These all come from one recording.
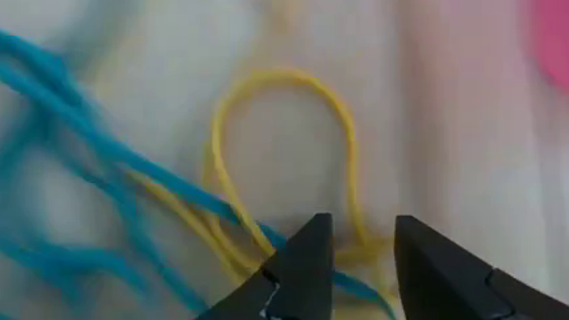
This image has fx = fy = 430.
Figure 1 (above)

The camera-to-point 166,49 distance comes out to 109 millimeters.
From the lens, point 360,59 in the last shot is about 113 millimeters away.
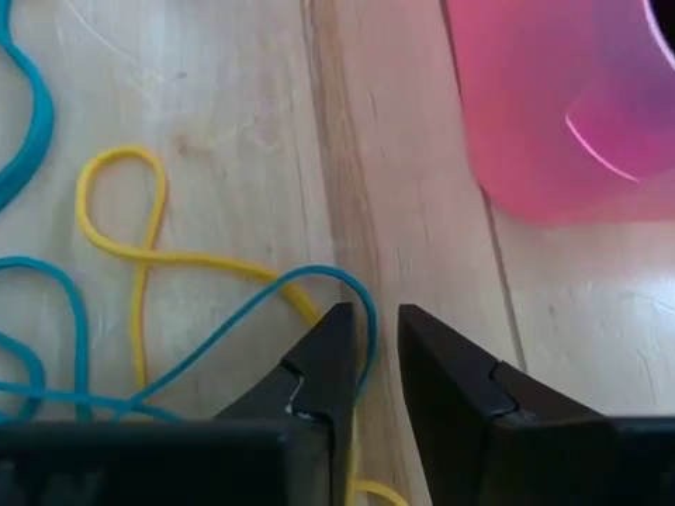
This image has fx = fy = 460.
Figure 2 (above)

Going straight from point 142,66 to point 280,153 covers 42 millimeters.
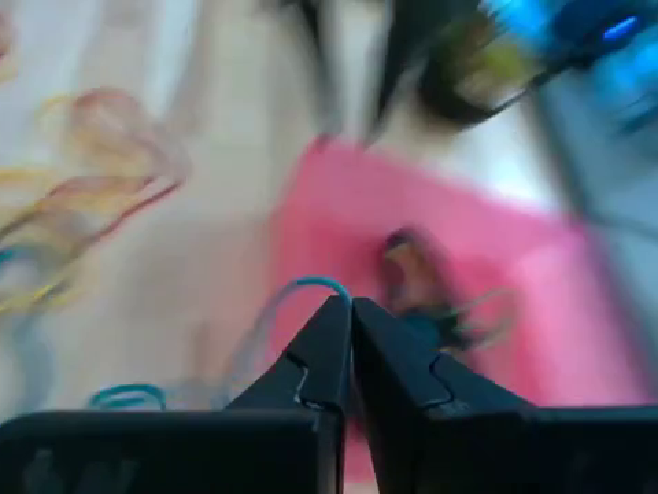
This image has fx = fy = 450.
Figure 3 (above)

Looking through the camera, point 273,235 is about 296 millimeters away.
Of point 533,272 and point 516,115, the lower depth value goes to point 533,272.
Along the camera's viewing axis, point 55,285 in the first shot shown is 103 millimeters out.
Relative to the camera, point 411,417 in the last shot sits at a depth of 68 millimeters.
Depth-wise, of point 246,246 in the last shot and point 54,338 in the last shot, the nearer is point 54,338 in the last shot.
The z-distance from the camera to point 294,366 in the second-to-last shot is 73 millimeters.
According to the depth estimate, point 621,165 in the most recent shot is 2745 millimeters from the camera.
